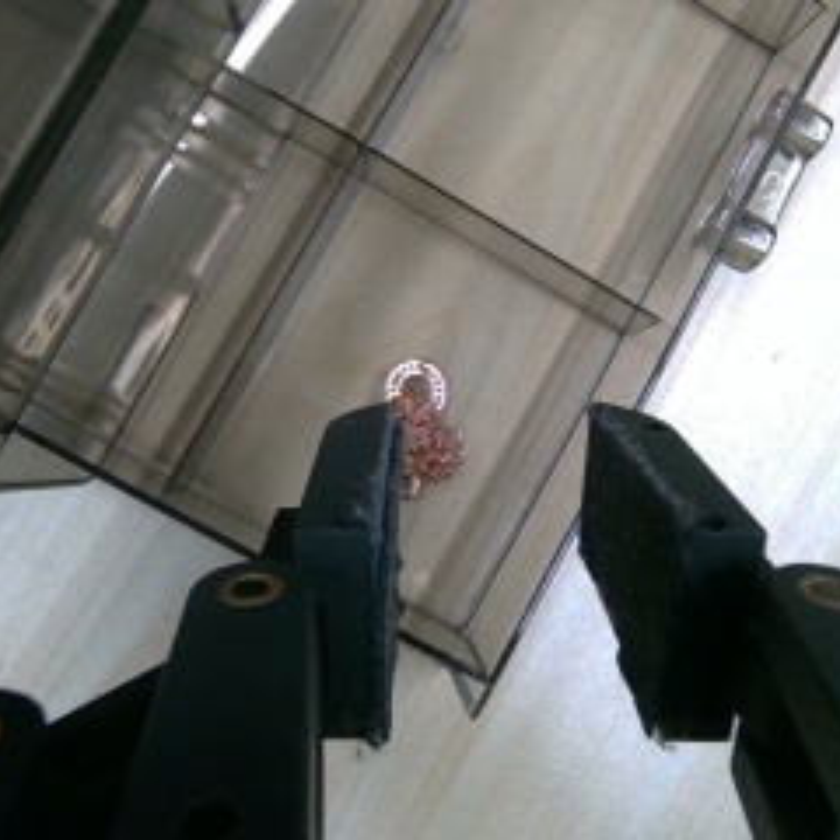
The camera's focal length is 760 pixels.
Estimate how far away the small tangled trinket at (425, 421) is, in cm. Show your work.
Real span ≈ 2.4 cm
Endpoints: (417, 363), (434, 481)
Span in the image = √((434 - 417)² + (481 - 363)²) = 119 px
Distance = focal length × real span / span in the image = 760 × 2.4 / 119 = 15.3 cm
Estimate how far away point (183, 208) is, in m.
0.157
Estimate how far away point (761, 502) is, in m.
0.162
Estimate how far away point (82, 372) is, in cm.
15.4
